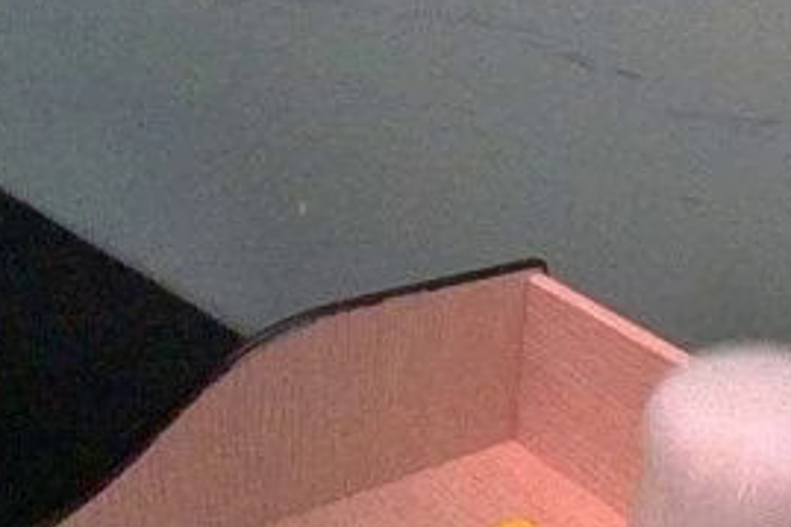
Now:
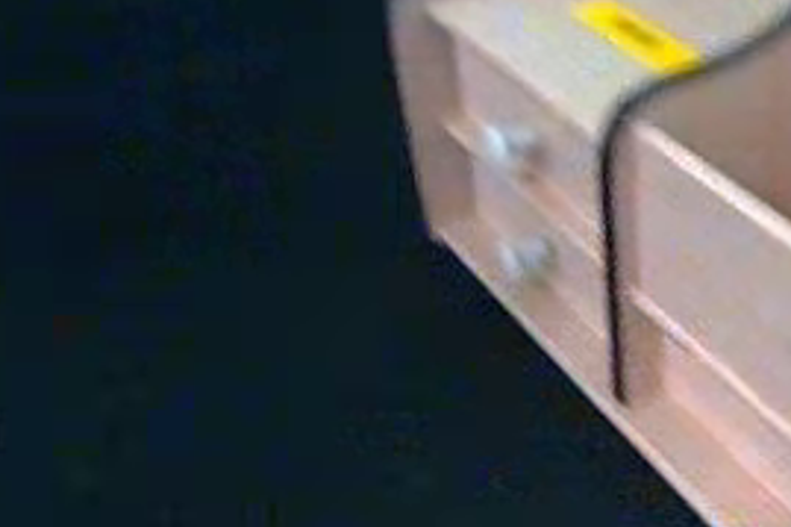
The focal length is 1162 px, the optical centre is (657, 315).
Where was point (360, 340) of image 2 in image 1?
out of view
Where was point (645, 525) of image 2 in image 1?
out of view
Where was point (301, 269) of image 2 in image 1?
out of view
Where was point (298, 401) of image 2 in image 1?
out of view
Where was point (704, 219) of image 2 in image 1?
out of view
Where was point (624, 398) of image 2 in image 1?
out of view
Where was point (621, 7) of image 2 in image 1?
out of view
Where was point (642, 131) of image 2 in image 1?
out of view
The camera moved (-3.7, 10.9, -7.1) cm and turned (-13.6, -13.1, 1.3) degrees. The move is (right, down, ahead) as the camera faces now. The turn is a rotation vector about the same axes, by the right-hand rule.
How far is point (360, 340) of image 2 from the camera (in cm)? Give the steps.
In image 1: out of view, so can't triangulate
Depth by eye ≈ 35.3 cm
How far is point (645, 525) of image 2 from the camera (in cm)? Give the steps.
In image 1: out of view, so can't triangulate
Depth by eye ≈ 29.5 cm
